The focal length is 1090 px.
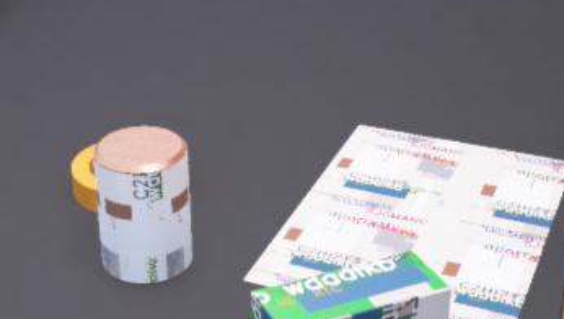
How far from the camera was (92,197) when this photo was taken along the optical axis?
964mm

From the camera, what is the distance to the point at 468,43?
4.303 feet

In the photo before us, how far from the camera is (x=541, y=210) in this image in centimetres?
97.7

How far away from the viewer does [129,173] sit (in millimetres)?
817

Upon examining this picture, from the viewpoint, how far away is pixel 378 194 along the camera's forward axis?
1000 mm

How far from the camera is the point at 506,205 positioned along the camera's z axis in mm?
984

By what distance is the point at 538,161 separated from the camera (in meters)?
1.055

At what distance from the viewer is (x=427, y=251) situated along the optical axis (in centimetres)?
91.9
